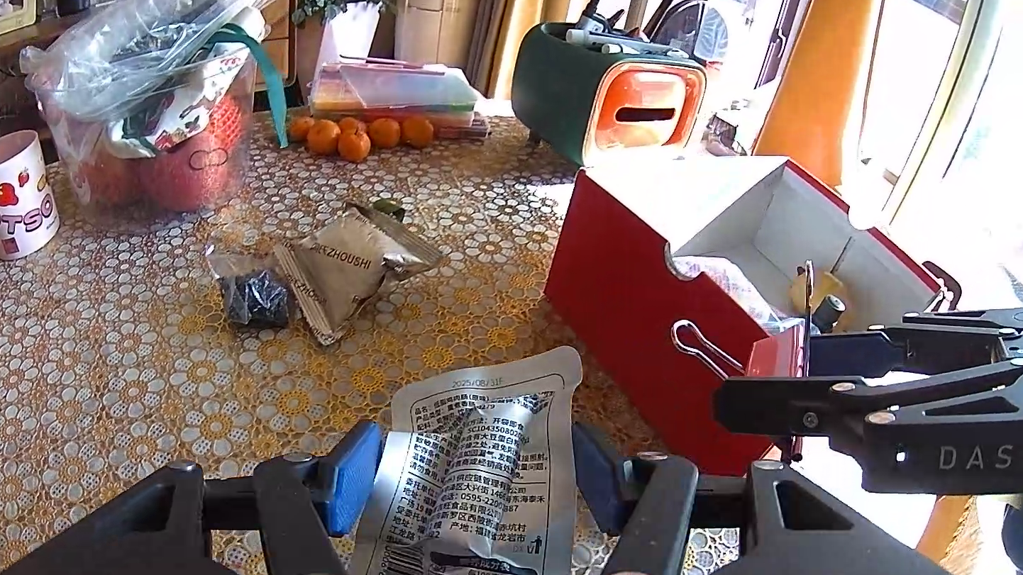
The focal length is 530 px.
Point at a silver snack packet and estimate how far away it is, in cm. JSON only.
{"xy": [357, 258], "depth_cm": 35.7}
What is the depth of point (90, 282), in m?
0.348
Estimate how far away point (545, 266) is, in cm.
44.1
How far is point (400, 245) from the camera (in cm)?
37.2
